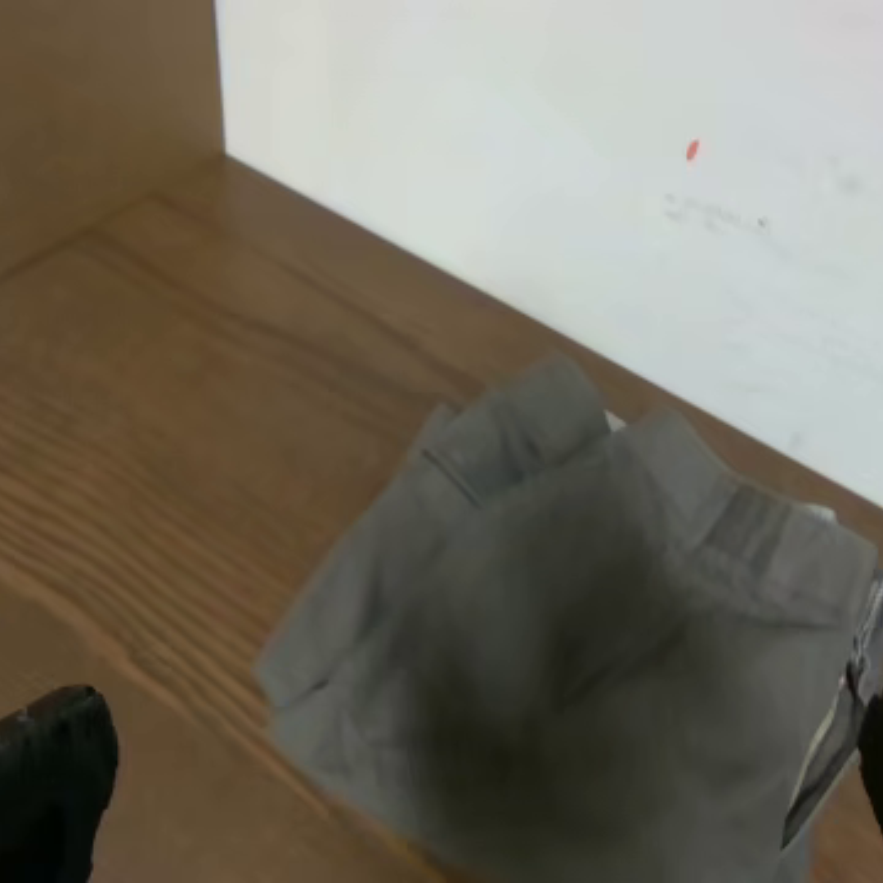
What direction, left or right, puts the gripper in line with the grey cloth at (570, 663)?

right

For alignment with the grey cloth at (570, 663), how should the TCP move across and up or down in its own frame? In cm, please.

right 3.7, then down 18.8

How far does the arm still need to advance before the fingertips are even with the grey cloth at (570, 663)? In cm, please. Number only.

22.3

